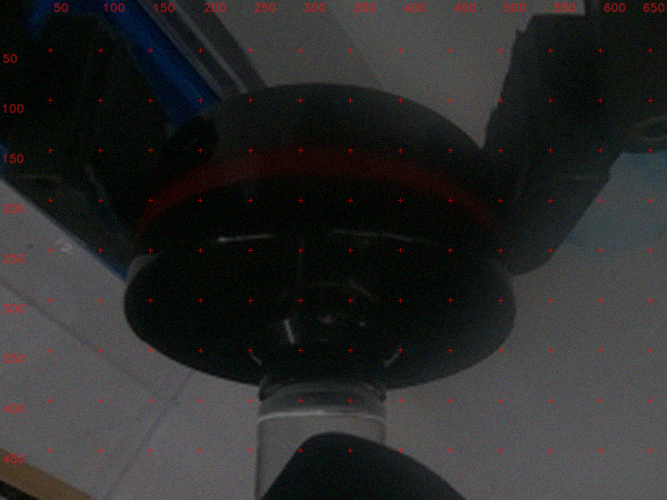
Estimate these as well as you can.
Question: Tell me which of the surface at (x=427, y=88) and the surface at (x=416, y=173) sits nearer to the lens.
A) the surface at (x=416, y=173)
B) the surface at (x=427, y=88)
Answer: A

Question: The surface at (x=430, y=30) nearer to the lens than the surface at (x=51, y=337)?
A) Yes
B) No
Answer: A

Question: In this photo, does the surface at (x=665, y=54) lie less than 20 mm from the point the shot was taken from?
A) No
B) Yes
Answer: A

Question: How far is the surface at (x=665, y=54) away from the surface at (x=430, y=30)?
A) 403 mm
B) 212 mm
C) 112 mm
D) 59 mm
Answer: C

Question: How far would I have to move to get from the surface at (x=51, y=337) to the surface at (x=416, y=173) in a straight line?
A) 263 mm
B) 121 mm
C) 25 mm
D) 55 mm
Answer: A

